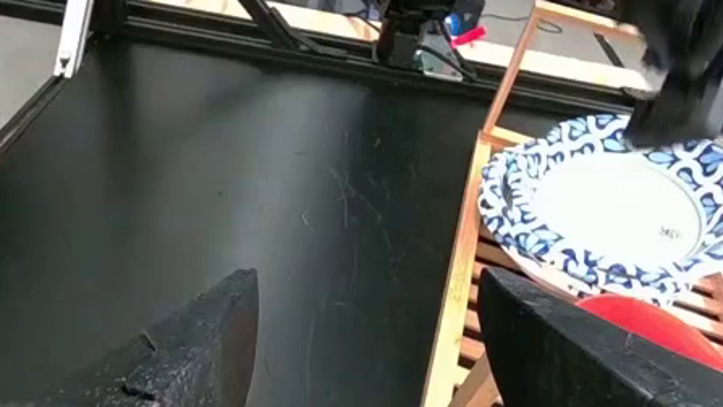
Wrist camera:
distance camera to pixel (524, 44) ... 49.1 cm.
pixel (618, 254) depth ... 43.2 cm.
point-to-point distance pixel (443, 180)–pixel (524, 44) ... 14.6 cm.
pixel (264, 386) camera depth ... 32.9 cm.
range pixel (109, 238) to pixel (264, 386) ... 17.2 cm.
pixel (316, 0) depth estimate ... 253.7 cm.
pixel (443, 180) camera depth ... 53.0 cm.
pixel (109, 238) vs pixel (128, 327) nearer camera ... Pixel (128, 327).
